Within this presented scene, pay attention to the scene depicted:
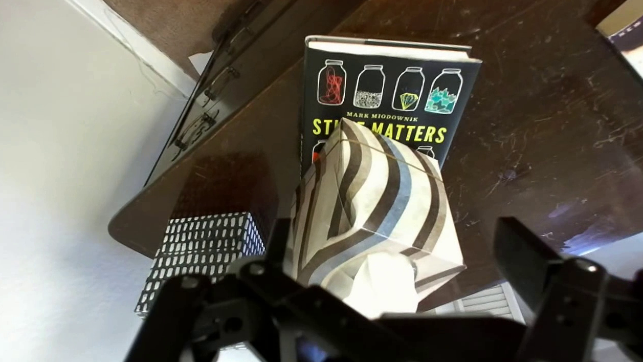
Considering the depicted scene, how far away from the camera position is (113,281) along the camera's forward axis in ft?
2.433

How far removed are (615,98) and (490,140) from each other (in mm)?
117

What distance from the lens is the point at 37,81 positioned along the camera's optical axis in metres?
0.808

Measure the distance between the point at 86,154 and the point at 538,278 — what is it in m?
0.911

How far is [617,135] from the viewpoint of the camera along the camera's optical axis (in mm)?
395

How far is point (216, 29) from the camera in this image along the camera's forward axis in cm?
111.2

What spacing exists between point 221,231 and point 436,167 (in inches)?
10.56

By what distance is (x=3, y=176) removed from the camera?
2.198 ft

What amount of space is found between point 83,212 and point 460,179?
0.717 metres

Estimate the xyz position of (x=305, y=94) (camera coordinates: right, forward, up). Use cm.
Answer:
(-1.5, 34.0, 7.8)

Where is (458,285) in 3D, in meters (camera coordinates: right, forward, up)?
(0.223, 0.608, -0.171)

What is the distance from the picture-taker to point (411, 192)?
30.4cm

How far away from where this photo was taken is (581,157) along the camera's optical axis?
1.372 feet

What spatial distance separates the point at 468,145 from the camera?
40.8 centimetres

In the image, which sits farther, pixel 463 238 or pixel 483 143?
pixel 463 238

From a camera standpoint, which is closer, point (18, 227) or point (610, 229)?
point (610, 229)

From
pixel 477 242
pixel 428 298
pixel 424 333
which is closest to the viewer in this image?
pixel 424 333

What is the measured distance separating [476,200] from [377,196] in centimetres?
23.8

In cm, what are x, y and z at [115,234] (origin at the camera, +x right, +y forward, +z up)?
(-28.8, 52.8, -7.5)

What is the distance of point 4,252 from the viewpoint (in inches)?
24.43

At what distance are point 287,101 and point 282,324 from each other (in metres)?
0.307

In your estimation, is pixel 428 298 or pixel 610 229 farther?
pixel 428 298

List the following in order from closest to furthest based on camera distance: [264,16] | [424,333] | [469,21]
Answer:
[424,333], [469,21], [264,16]
